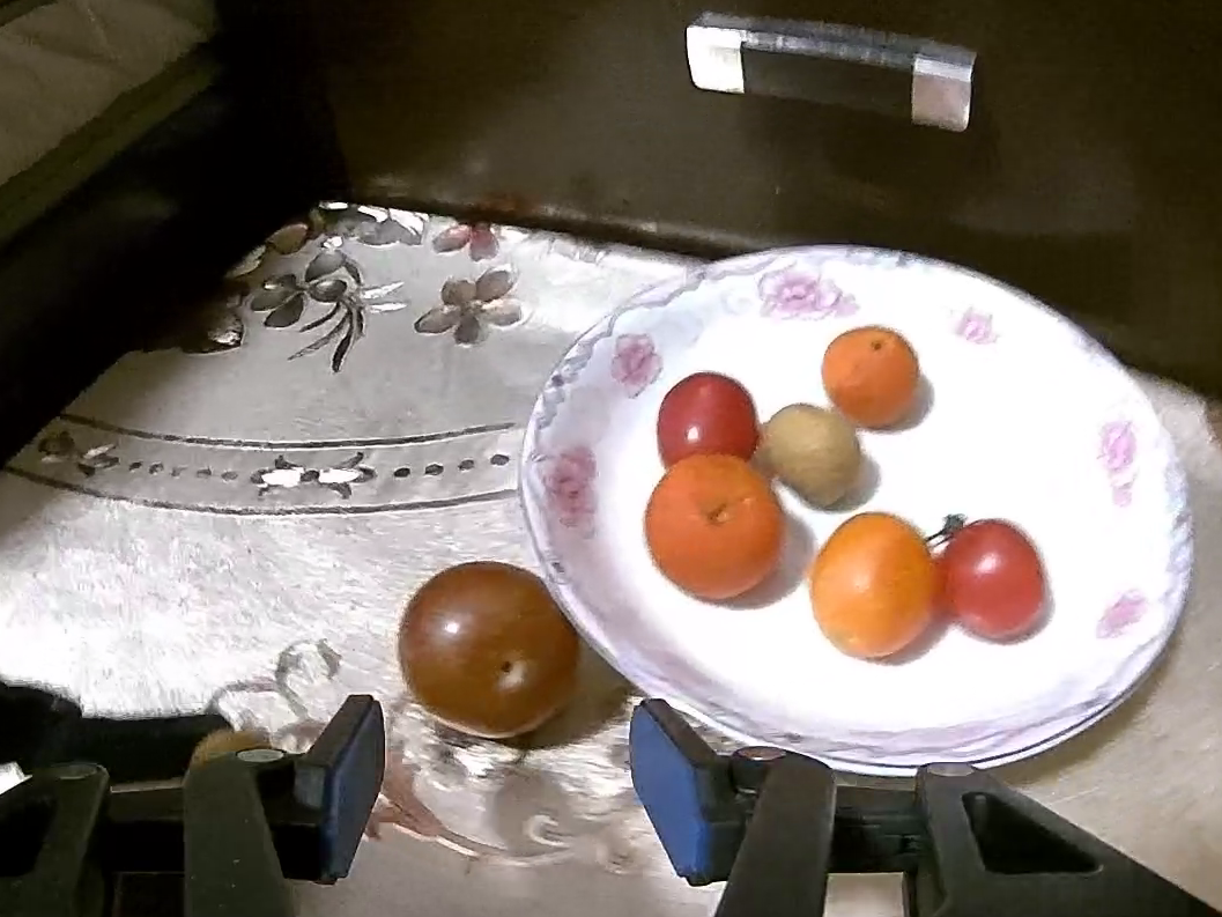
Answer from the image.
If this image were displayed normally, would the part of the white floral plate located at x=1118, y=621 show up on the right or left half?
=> Right
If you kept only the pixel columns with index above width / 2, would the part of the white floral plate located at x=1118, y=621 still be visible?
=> Yes
